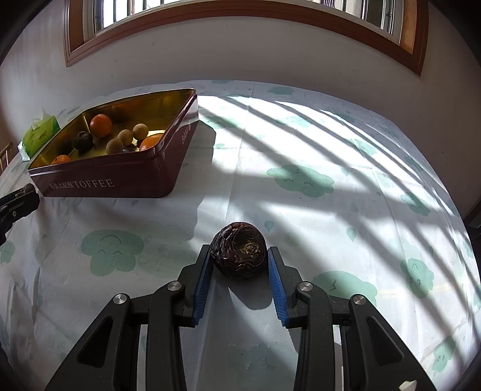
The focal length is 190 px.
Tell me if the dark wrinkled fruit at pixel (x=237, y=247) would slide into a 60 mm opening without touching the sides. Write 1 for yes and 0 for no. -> 1
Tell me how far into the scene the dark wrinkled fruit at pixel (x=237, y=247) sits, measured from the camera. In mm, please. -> Its depth is about 108 mm.
